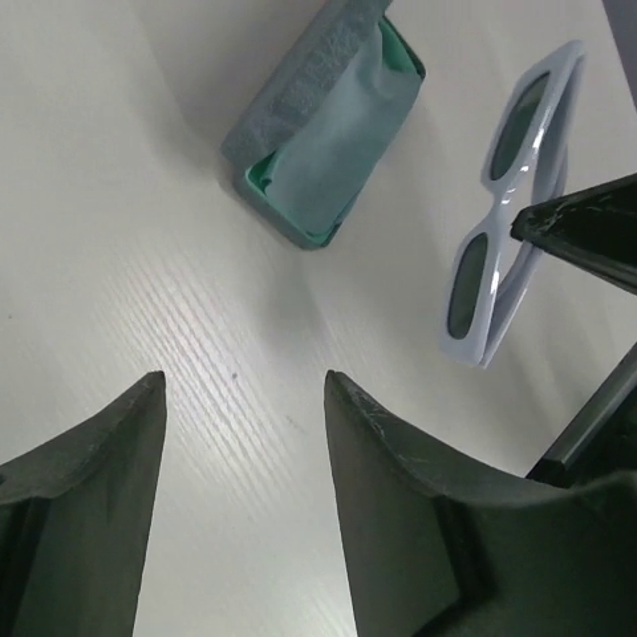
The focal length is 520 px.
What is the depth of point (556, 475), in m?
0.41
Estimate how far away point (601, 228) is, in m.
0.21
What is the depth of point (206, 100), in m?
0.28
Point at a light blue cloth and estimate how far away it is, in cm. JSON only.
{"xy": [316, 175], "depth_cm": 31.5}
